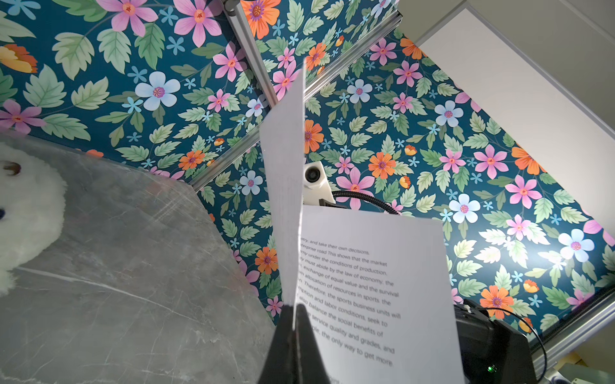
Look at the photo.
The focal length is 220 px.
Query: The surface at [511, 77] is how far from the camera?
Result: 0.826 metres.
Query: Which one is farther, camera-wise: the surface at [217, 246] or the surface at [197, 287]?
Result: I'd go with the surface at [217, 246].
Query: Which one is more distant from the lens: the surface at [238, 295] or the surface at [376, 34]?
Result: Looks like the surface at [376, 34].
Query: How much further away from here is the surface at [464, 66] than the surface at [154, 38]?
Result: Something like 0.473 metres.
Query: Give an estimate of the distance between the surface at [376, 34] and the surface at [464, 66].
Result: approx 0.377 metres
Query: Not the pixel distance, the real one: how far is the surface at [238, 295] from the surface at [511, 77]?
Result: Close to 1.227 metres.
